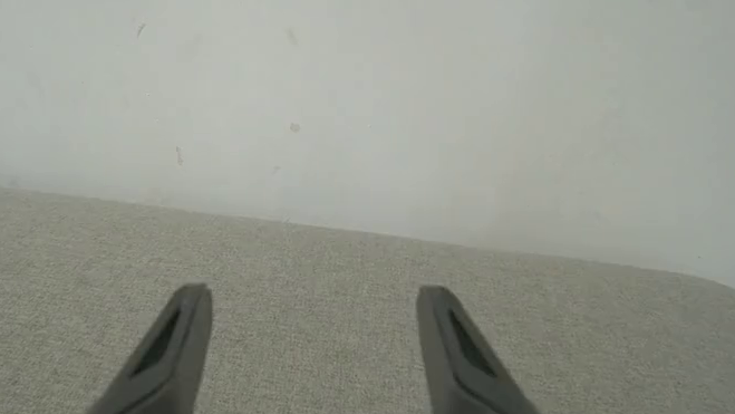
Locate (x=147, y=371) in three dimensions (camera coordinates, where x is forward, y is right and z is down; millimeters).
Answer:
(82, -34, 26)

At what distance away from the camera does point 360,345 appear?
336 millimetres

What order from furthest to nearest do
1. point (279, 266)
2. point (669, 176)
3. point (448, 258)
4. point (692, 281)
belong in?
point (669, 176), point (692, 281), point (448, 258), point (279, 266)

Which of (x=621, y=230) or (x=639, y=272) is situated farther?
(x=621, y=230)

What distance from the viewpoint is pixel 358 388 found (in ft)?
1.00

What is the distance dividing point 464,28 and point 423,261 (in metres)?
0.21

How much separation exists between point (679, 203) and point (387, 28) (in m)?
0.34

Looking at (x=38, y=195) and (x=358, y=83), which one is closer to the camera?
(x=38, y=195)

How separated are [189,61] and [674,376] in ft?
1.57

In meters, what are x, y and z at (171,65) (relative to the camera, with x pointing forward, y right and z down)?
(0.533, -0.194, -0.140)

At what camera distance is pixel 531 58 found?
1.687 feet

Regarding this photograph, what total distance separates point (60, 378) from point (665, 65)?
53.2 centimetres

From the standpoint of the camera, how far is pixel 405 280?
0.42m

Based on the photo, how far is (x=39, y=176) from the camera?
609mm

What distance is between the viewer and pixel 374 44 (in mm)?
513

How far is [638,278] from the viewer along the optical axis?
490 mm

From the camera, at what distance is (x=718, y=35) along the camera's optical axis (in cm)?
49.6

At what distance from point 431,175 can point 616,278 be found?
19.8cm

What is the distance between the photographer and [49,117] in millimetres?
569

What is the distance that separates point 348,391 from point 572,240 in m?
0.39

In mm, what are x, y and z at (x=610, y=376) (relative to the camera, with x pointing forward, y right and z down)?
(354, 152, 107)

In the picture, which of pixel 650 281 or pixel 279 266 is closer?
pixel 279 266

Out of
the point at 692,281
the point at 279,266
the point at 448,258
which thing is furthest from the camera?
the point at 692,281
